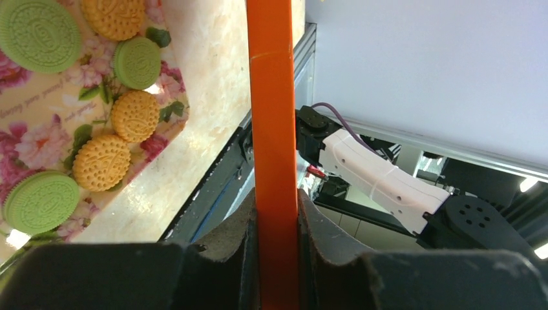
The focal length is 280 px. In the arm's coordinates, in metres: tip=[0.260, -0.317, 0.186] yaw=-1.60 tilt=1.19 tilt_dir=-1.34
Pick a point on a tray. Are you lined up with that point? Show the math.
Tray: at (55, 106)
Going straight down, the gripper lands at: (67, 129)
Gap right in the picture ≈ -0.001 m
Gap up in the picture ≈ 0.019 m
Picture right, in the arm's axes = (cos(yaw), sin(yaw)) = (cos(-1.60), sin(-1.60)) = (-0.029, -1.000)
Picture up, in the arm's axes = (-sin(yaw), cos(yaw)) = (1.000, -0.029)
Move = gap right * picture right + gap up * picture up = -0.001 * (-0.029, -1.000) + 0.019 * (1.000, -0.029) = (0.019, 0.000) m
Target = tip + move = (0.260, -0.317) + (0.019, 0.000) = (0.279, -0.317) m
Length of the move = sqrt(0.019^2 + 0.000^2) = 0.019 m
Lined up (within 0.02 m)? 0.019 < 0.02, so yes
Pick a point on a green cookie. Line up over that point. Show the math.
Green cookie: at (137, 51)
Going straight down, the gripper lands at: (67, 129)
Gap right in the picture ≈ 0.072 m
Gap up in the picture ≈ 0.037 m
Picture right, in the arm's axes = (cos(yaw), sin(yaw)) = (cos(-1.60), sin(-1.60)) = (-0.029, -1.000)
Picture up, in the arm's axes = (-sin(yaw), cos(yaw)) = (1.000, -0.029)
Move = gap right * picture right + gap up * picture up = 0.072 * (-0.029, -1.000) + 0.037 * (1.000, -0.029) = (0.035, -0.073) m
Target = tip + move = (0.260, -0.317) + (0.035, -0.073) = (0.295, -0.390) m
Length of the move = sqrt(0.035^2 + (-0.073)^2) = 0.081 m
Already lined up (within 0.02 m)? 0.081 >= 0.02, so no
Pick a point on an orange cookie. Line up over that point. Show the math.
Orange cookie: at (101, 161)
Going straight down, the gripper lands at: (67, 129)
Gap right in the picture ≈ 0.008 m
Gap up in the picture ≈ -0.033 m
Picture right, in the arm's axes = (cos(yaw), sin(yaw)) = (cos(-1.60), sin(-1.60)) = (-0.029, -1.000)
Picture up, in the arm's axes = (-sin(yaw), cos(yaw)) = (1.000, -0.029)
Move = gap right * picture right + gap up * picture up = 0.008 * (-0.029, -1.000) + (-0.033) * (1.000, -0.029) = (-0.033, -0.007) m
Target = tip + move = (0.260, -0.317) + (-0.033, -0.007) = (0.227, -0.324) m
Length of the move = sqrt((-0.033)^2 + (-0.007)^2) = 0.034 m
Already lined up (within 0.02 m)? 0.034 >= 0.02, so no
